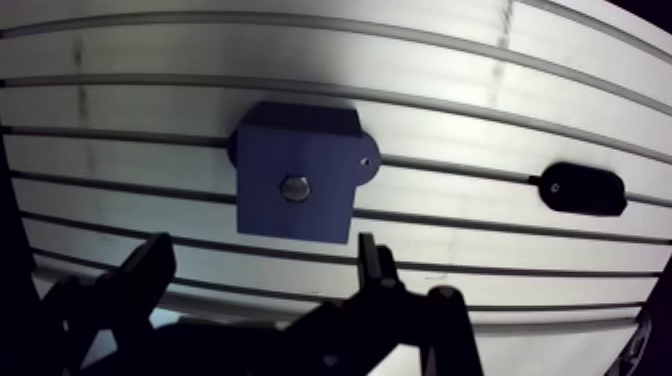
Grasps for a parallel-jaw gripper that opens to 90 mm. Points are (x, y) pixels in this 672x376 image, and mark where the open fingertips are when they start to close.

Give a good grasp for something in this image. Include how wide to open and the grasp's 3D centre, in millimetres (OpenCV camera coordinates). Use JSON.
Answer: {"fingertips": [[572, 227], [597, 154]], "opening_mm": 76, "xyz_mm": [235, -6, 300]}

